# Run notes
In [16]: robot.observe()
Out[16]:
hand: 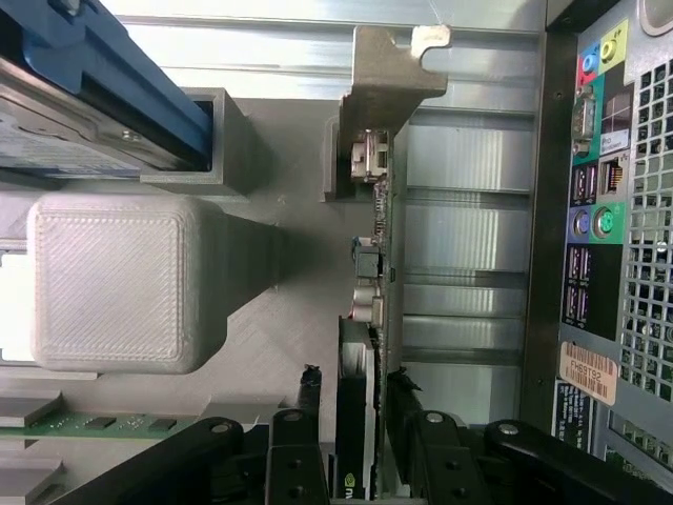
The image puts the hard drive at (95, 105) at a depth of 9.3 cm.
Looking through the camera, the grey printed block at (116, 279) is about 6.2 cm away.
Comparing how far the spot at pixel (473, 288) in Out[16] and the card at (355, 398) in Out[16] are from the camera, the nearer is the card at (355, 398) in Out[16].
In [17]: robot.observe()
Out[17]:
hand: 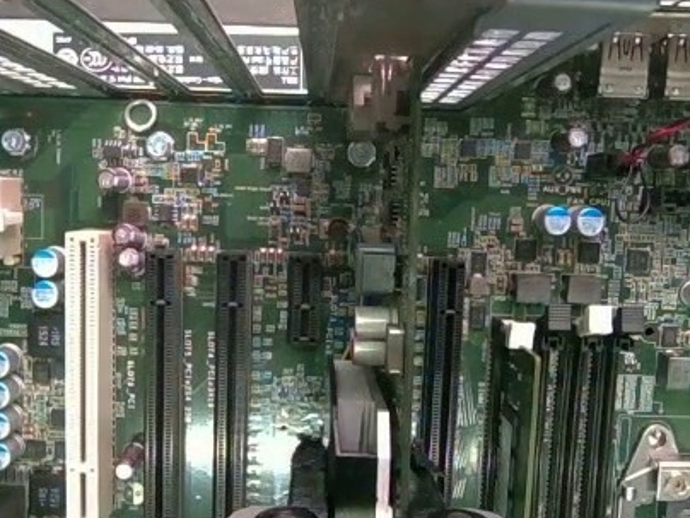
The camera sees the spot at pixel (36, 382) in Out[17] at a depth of 19.6 cm.
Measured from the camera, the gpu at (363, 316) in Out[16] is 13.8 cm away.
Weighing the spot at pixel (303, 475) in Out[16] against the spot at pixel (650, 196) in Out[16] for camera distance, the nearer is the spot at pixel (303, 475) in Out[16].
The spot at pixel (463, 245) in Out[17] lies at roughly 19.8 cm from the camera.
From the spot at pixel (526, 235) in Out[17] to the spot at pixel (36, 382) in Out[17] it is 15.1 cm.
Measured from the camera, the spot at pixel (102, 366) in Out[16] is 6.4 cm away.
